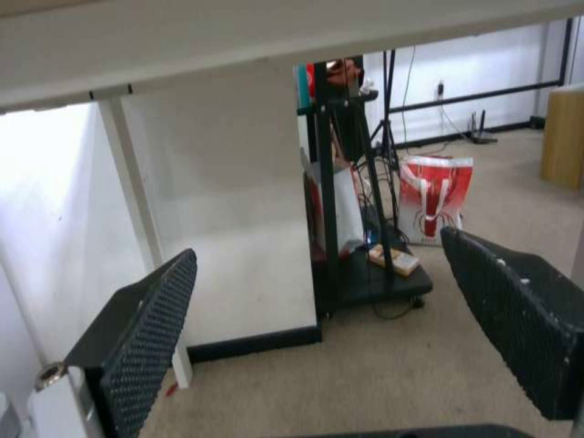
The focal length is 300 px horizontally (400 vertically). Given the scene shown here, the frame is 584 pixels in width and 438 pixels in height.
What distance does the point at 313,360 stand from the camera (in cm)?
94.9

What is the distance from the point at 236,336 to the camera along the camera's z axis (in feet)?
3.287

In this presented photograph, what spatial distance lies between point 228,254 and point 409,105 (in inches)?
91.66

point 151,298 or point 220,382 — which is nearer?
point 151,298

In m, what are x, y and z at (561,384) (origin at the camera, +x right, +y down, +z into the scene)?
(0.061, 0.027, 0.068)

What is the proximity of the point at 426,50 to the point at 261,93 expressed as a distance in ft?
8.346

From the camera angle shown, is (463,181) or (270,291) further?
(463,181)

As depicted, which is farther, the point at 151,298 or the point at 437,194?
the point at 437,194

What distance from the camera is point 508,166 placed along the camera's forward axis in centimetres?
215.6

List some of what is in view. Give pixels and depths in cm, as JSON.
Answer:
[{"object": "black rack", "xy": [328, 201], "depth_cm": 100.9}]

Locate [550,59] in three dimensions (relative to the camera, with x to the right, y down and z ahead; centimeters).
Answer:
(239.8, -117.8, 275.9)

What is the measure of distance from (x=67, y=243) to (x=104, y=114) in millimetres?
390

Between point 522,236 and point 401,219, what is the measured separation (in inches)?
21.60

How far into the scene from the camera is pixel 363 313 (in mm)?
1093

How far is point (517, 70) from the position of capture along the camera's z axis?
2.847m

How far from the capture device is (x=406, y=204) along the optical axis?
1.396 meters

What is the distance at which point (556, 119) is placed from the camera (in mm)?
1739

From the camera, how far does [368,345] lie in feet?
3.179
